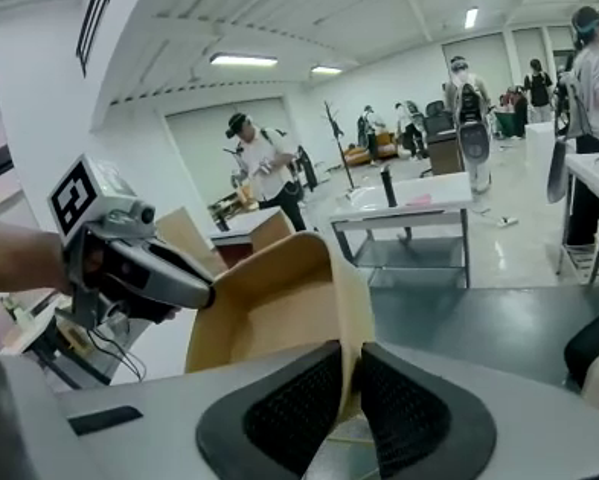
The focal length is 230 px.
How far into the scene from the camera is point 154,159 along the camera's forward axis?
3.416 metres

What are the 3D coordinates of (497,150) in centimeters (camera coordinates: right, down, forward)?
(372.9, -175.8, 317.9)

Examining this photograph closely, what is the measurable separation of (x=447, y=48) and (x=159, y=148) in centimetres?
625.9

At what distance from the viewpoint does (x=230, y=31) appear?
89.30 inches

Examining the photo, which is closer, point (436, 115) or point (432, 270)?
point (432, 270)

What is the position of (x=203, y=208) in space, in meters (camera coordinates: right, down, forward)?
(-1.724, -0.553, 4.090)

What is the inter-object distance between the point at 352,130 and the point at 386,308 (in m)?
5.612

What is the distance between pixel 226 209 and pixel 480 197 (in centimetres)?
405.1

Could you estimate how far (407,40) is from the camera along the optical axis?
369.9 centimetres

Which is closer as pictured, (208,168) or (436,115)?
(436,115)

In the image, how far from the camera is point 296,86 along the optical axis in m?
5.312

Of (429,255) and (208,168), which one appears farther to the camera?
(208,168)

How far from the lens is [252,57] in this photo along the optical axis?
2741 mm

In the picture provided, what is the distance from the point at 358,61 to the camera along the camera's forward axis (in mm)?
4593

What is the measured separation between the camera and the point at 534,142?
1.920 m

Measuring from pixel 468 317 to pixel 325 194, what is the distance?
3.898 meters

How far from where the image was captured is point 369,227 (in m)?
1.082

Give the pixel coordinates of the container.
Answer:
(264,313)
